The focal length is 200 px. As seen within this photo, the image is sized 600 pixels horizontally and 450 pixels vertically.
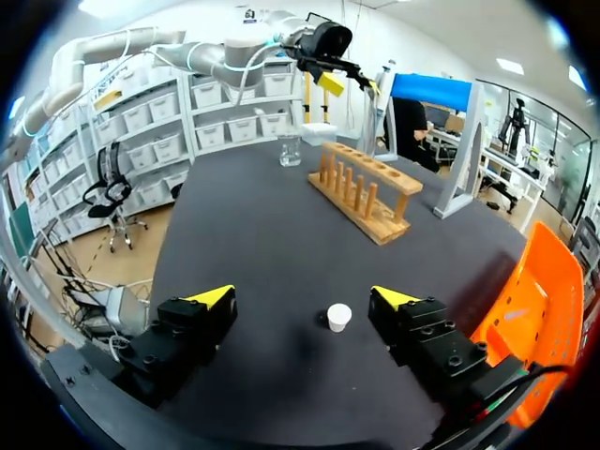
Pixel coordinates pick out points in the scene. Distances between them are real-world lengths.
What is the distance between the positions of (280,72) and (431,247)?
2.443 metres

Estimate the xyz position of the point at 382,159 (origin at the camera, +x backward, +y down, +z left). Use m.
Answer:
(-0.543, -0.177, -0.237)

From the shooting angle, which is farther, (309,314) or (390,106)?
(390,106)

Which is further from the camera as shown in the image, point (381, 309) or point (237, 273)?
point (237, 273)

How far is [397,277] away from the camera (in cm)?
21.6

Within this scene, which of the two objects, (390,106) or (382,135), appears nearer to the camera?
(390,106)

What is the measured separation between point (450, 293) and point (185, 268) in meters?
0.352

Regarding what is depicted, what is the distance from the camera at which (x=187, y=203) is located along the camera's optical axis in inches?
15.06

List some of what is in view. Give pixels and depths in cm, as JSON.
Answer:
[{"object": "stopper", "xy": [337, 318], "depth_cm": 15.6}]

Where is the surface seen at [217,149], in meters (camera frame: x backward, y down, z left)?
(-1.752, -0.690, 0.862)

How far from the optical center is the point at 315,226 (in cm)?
30.7

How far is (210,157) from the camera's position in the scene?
658mm

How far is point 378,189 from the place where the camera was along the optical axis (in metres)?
0.400

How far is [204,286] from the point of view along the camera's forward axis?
0.214 metres

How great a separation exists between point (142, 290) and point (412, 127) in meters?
2.408

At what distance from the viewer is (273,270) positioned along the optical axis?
0.238 meters

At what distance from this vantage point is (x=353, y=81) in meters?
2.230

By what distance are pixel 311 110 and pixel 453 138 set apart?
5.644 ft
